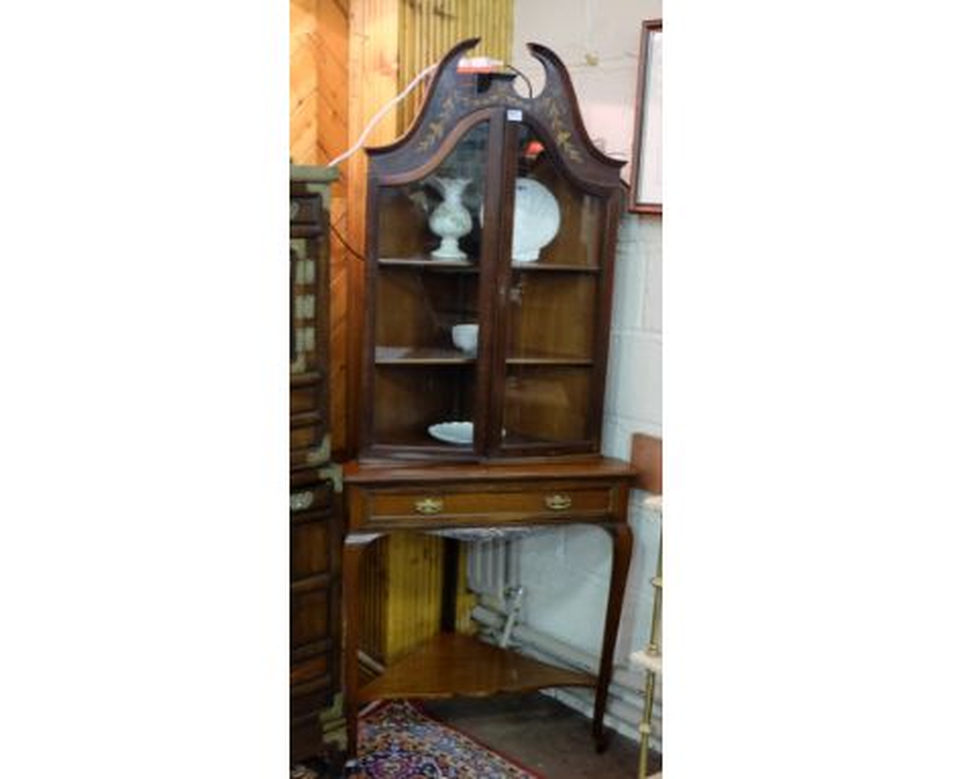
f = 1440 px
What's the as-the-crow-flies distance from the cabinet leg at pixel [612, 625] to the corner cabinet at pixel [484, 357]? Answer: approximately 0.85 meters
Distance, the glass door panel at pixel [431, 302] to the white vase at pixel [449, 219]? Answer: approximately 0.24 meters
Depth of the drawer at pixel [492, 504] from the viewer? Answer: approximately 3.96 meters
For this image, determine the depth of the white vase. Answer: approximately 3.97 meters
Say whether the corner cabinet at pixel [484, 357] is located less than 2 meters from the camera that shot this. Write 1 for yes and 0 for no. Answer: 0
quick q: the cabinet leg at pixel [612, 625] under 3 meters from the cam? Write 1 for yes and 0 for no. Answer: 0
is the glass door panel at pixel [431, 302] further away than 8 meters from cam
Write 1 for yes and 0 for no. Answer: 0
